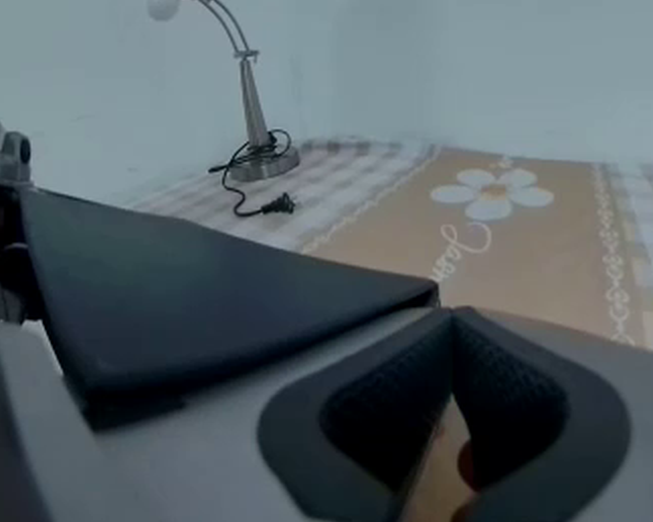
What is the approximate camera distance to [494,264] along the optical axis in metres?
0.262

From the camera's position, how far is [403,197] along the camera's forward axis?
0.430 m

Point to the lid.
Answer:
(199,280)

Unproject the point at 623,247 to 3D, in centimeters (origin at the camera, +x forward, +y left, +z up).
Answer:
(20.9, -28.1, -1.0)

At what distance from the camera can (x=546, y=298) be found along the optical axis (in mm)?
209

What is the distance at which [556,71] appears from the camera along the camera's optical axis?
33.5 centimetres

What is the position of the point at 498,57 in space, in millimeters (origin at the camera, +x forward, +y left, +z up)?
(390, -284, 351)

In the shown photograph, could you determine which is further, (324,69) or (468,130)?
(324,69)

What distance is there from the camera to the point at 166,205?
0.593 m

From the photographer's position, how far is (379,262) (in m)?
0.318

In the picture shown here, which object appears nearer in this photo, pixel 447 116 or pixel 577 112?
pixel 577 112

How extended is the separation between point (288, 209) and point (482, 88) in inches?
15.99

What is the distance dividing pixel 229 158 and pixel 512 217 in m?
0.762

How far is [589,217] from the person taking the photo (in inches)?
10.43

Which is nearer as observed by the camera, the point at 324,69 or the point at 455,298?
the point at 455,298

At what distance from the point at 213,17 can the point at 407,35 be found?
54.5 centimetres

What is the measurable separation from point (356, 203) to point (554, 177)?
0.312m

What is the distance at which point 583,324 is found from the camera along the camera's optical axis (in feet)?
0.580
